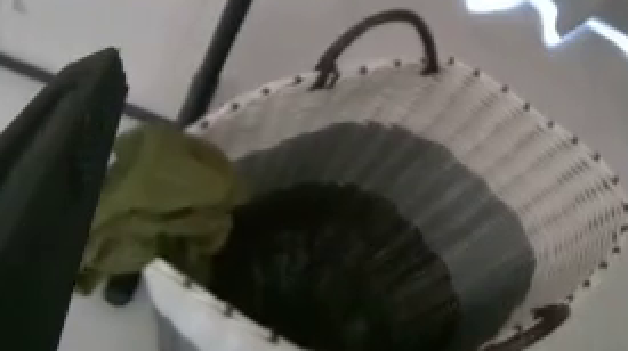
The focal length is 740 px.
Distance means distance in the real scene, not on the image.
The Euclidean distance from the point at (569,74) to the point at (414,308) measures 737 millimeters.
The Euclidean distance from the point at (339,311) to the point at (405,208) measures 188 millimeters.
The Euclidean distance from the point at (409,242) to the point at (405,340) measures 134 millimeters.
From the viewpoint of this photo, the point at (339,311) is 1104 millimeters away.
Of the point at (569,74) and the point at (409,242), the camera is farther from the point at (569,74).
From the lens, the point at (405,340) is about 1045 millimeters away.
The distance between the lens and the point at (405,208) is 1034 millimeters.
